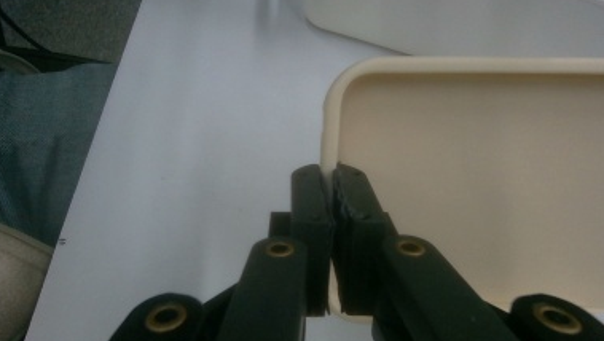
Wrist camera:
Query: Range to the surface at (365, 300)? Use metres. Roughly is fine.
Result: 0.08
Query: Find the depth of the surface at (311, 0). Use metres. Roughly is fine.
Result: 0.26
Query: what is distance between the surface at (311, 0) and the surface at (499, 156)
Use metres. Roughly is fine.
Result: 0.19
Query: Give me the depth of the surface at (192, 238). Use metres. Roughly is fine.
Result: 0.18
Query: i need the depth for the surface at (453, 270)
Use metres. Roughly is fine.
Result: 0.06
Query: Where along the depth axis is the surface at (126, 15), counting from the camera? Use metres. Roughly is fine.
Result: 1.02
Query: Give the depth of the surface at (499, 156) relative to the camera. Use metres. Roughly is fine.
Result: 0.13
